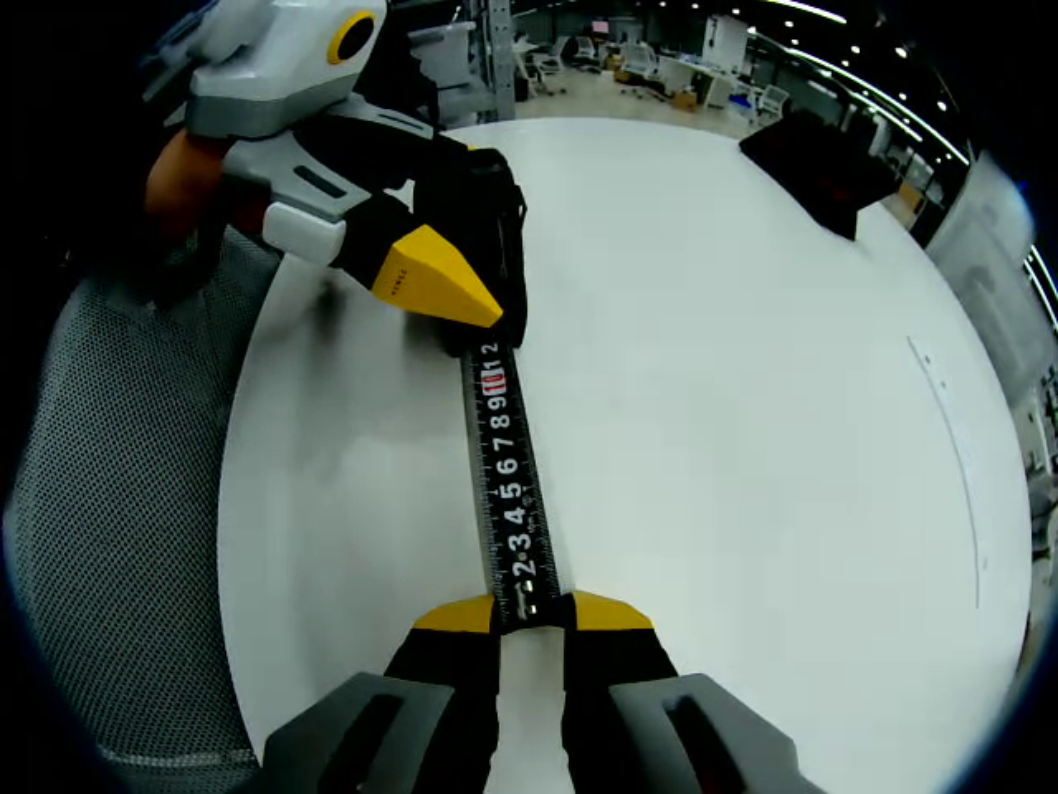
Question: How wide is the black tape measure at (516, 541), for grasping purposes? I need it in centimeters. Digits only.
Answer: 2.4

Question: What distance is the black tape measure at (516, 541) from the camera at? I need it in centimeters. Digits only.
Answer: 11.3

